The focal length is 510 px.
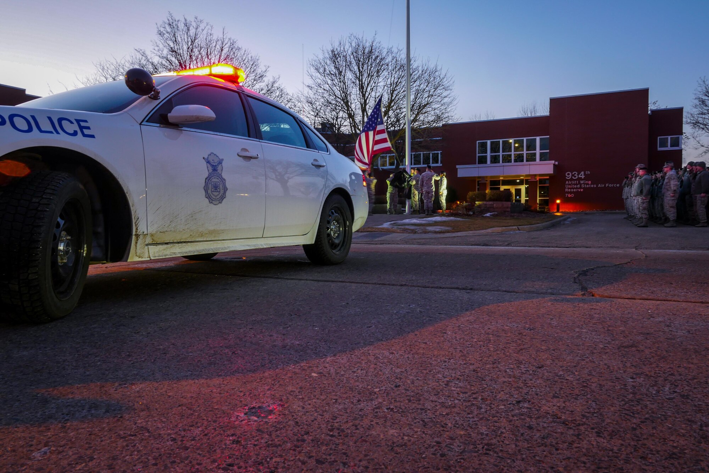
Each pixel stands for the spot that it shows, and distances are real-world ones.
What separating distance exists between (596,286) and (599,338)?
5.66 ft

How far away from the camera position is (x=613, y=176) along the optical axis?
35.7 meters

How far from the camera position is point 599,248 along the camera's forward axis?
8.12m

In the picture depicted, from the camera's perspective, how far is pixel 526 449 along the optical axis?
143cm

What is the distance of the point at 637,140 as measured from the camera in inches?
1378

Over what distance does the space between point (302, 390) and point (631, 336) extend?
1.72 m

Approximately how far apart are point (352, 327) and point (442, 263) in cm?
302

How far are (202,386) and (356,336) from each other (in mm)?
886

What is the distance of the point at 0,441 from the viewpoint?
1.45 m

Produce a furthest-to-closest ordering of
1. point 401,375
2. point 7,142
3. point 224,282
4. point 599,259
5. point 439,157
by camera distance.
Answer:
point 439,157 → point 599,259 → point 224,282 → point 7,142 → point 401,375

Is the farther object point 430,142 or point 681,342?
point 430,142

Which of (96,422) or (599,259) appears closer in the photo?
(96,422)

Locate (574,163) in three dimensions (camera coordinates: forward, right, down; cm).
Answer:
(3659, 1566, -522)

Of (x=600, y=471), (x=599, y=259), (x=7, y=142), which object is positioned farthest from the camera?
(x=599, y=259)

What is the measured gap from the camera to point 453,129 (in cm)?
4019

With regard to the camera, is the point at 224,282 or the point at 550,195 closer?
the point at 224,282

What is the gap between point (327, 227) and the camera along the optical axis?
5.29 metres

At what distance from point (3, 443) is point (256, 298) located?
2.15 m

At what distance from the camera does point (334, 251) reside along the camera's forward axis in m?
5.45

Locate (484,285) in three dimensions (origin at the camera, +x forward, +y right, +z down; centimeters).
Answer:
(409, 104, 39)

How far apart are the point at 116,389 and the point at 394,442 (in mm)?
1052

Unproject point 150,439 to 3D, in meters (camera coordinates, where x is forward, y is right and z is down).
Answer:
(1.49, -0.59, 0.59)

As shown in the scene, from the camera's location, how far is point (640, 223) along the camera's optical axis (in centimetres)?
1454
